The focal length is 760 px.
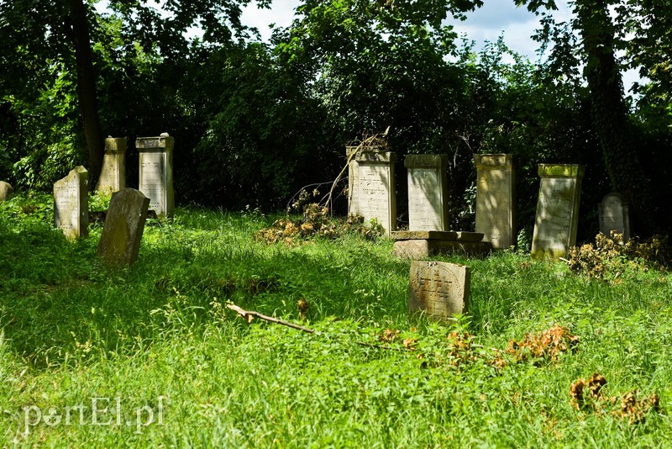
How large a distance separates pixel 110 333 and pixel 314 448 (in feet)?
10.3

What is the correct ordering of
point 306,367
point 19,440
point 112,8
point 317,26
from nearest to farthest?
point 19,440, point 306,367, point 317,26, point 112,8

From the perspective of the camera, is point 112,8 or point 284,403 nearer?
point 284,403

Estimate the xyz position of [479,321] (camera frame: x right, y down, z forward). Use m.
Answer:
(1.32, 0.89, 7.02)

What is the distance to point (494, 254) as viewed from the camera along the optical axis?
12.6 metres

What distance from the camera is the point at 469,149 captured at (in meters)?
15.9

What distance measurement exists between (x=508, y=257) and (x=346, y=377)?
785cm

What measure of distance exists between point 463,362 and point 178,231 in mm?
8157

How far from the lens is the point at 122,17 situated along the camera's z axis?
2055 cm

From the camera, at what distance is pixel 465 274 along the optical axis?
6.87 meters

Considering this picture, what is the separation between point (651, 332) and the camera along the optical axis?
6297 millimetres

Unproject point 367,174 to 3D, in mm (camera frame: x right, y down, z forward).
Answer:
(600, -952, 14516)

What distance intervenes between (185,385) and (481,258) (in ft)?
25.8

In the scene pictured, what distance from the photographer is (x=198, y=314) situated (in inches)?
279

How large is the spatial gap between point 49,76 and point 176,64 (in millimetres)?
3190

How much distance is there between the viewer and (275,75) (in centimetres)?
1745

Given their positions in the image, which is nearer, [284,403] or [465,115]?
[284,403]

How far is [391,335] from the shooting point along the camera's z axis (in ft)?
19.4

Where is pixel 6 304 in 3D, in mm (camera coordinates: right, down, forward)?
(-3347, 814, 7738)

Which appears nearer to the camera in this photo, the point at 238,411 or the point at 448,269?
the point at 238,411

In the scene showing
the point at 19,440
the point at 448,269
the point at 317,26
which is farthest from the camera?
the point at 317,26

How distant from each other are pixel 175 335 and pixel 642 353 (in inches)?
144

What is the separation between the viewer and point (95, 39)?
19.5m
